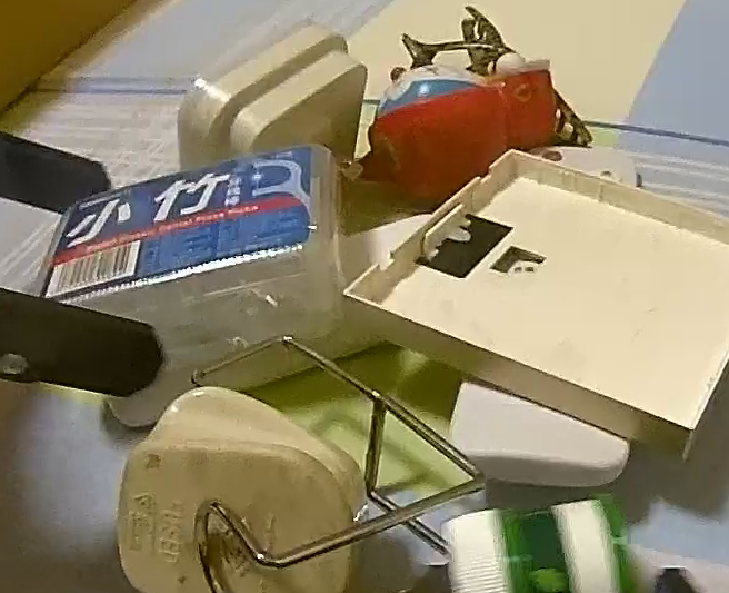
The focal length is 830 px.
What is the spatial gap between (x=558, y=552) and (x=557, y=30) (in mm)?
291

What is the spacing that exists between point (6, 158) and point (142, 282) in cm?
7.4

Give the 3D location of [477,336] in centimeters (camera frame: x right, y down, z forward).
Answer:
(2.7, 1.0, 19.7)

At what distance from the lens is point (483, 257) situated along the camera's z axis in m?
0.222

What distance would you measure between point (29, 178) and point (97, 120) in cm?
15.7

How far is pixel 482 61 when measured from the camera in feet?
0.998

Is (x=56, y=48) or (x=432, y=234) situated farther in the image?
(x=56, y=48)

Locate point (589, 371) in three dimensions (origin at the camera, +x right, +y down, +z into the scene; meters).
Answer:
(0.051, 0.017, 0.185)

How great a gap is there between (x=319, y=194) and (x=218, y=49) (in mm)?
237

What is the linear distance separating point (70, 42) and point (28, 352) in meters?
0.351

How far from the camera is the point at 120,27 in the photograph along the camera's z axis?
1.577 feet

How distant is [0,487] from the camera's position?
0.738 ft

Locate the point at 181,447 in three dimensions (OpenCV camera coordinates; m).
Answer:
(-0.037, 0.029, 0.160)

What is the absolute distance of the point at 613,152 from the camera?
0.279m

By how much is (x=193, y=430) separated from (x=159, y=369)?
36mm

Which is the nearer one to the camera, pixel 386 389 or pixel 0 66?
pixel 386 389

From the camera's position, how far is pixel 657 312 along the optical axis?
20.1 centimetres

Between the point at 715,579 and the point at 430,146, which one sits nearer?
the point at 715,579

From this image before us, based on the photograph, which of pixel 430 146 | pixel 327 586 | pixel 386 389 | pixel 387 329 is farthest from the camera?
pixel 430 146

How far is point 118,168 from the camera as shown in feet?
1.142

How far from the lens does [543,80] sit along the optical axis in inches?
10.93

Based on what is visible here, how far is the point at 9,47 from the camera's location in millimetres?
418

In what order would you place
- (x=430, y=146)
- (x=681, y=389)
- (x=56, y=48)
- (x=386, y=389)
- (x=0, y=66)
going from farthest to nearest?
(x=56, y=48) > (x=0, y=66) > (x=430, y=146) > (x=386, y=389) > (x=681, y=389)
